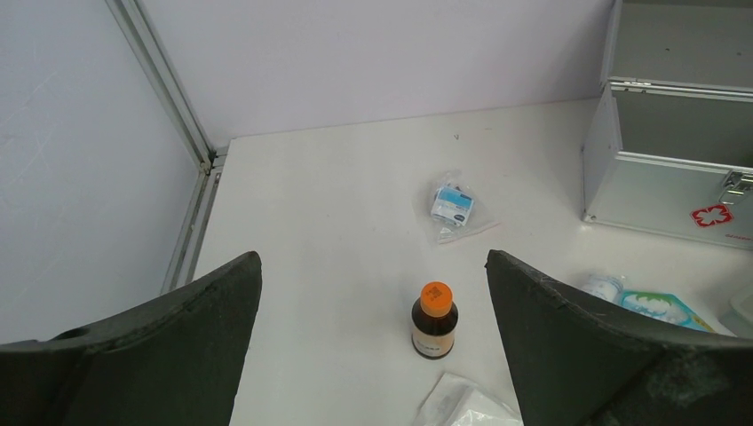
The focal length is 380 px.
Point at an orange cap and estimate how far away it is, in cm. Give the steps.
Location: (435, 293)
Opposite edges: (436, 281), (436, 317)
Size in the image = 317 - 281 = 36 px
True size ≈ 3.1 cm
Depth = focal length · true size / size in the image = 380 · 3.1 / 36 = 32.7 cm
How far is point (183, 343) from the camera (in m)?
0.089
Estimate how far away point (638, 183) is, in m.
0.439
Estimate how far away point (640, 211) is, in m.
0.467
